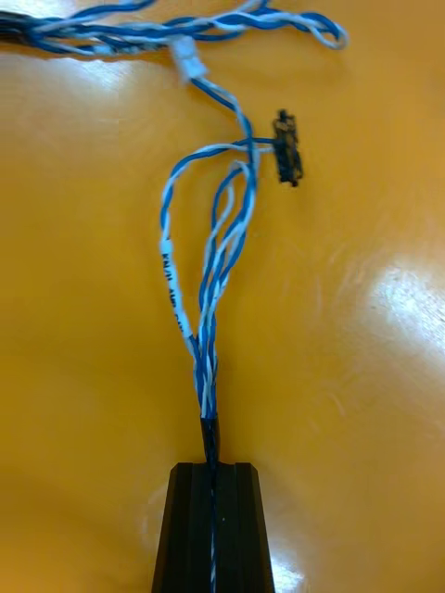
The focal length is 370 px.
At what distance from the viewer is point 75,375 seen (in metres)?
0.10

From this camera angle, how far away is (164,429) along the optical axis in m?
0.10

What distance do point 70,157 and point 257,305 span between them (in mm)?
60

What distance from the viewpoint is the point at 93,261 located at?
0.10 m

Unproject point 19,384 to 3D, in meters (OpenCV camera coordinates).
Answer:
(-0.055, 0.025, 0.103)

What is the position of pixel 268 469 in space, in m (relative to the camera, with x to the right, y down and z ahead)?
(0.016, 0.051, 0.107)

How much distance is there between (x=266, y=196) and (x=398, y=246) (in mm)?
36

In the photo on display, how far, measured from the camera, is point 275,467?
10.7 centimetres

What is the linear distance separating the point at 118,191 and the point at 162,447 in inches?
2.87

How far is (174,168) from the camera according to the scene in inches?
3.55

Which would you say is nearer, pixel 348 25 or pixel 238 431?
pixel 348 25

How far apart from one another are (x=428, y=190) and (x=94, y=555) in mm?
145

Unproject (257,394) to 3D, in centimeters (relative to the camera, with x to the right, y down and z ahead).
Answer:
(1.2, 2.7, 10.2)

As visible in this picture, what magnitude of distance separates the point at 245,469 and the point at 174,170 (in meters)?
0.08

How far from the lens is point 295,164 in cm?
8.9

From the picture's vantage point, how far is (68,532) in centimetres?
11.3

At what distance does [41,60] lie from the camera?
85mm

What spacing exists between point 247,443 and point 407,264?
66mm

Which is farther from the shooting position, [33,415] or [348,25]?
[33,415]

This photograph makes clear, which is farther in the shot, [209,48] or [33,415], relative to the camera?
[33,415]

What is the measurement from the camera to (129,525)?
112 mm
